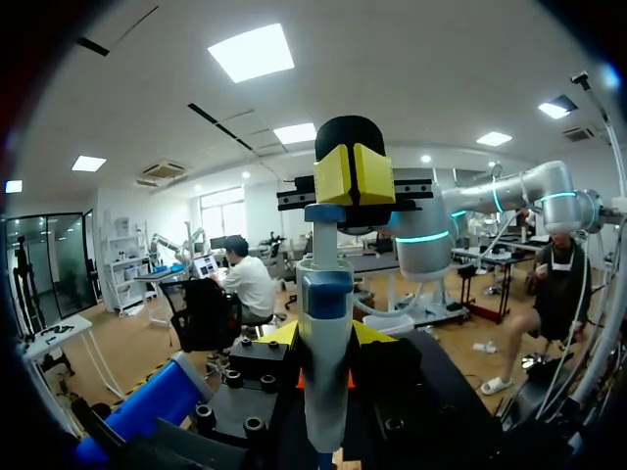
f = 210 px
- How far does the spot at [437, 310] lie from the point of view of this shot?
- 7 feet
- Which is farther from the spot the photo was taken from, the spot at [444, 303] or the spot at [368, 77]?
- the spot at [444, 303]
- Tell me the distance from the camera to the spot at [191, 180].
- 12 feet
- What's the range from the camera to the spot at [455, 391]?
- 1 foot
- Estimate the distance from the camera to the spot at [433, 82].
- 5 feet
